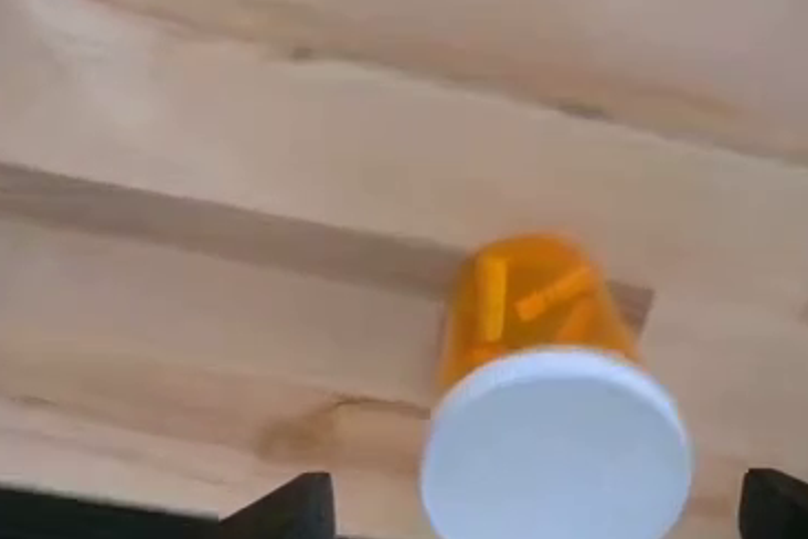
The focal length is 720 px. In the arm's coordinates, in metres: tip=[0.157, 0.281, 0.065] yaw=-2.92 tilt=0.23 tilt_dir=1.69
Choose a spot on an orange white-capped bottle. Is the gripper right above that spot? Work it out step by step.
Orange white-capped bottle: at (557, 462)
Spot straight below the gripper: (549, 466)
Offset right in the picture ≈ 0.002 m
Offset up in the picture ≈ 0.001 m
Picture right, in the arm's axes = (cos(yaw), sin(yaw)) = (cos(-2.92), sin(-2.92)) = (-0.976, -0.220)
Picture up, in the arm's axes = (-sin(yaw), cos(yaw)) = (0.220, -0.976)
Move = offset right · picture right + offset up · picture up = 0.002 · (-0.976, -0.220) + 0.001 · (0.220, -0.976) = (-0.002, -0.001) m
Goal = tip + move = (0.157, 0.281) + (-0.002, -0.001) = (0.155, 0.280) m
Length of the move = √((-0.002)² + (-0.001)²) = 0.002 m
Lined up (within 0.02 m)? 0.002 < 0.02, so yes
